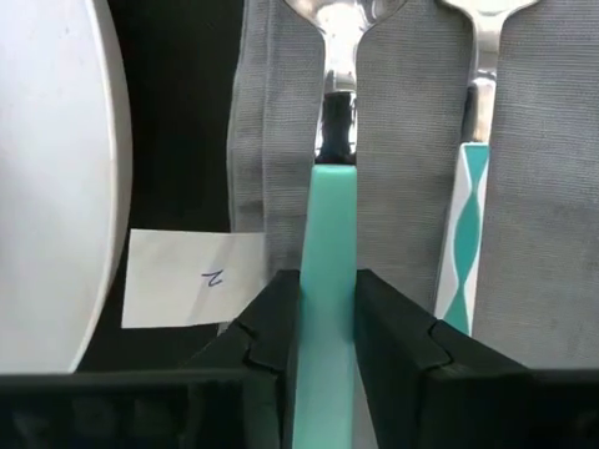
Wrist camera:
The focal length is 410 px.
How far from the camera would you say the surface at [346, 271] is? Use a full sentence.
Answer: The z-distance from the camera to the surface at [346, 271] is 97 millimeters.
In this picture, how far from the camera is the metal utensil located at [328, 225]? Use a full sentence.
Answer: Looking through the camera, the metal utensil located at [328, 225] is about 97 millimeters away.
Guess how far the grey folded cloth located at [572, 187] is from the lens. Use a full sentence.
Answer: The grey folded cloth located at [572, 187] is at a depth of 102 millimeters.
For the surface at [206, 74] and the surface at [499, 25], how much farther from the camera is the first? Use a full sentence.
Answer: The surface at [206, 74] sits deeper in the scene than the surface at [499, 25], by 29 millimeters.
Which of the two, the surface at [140, 136] or the surface at [572, 210], is further from the camera? Use a full sentence.
Answer: Of the surface at [140, 136] and the surface at [572, 210], the camera is farther from the surface at [140, 136].
how far away is the surface at [416, 275] from the camera in this shot
Use a full sentence.
Answer: The estimated depth of the surface at [416, 275] from the camera is 116 millimeters.
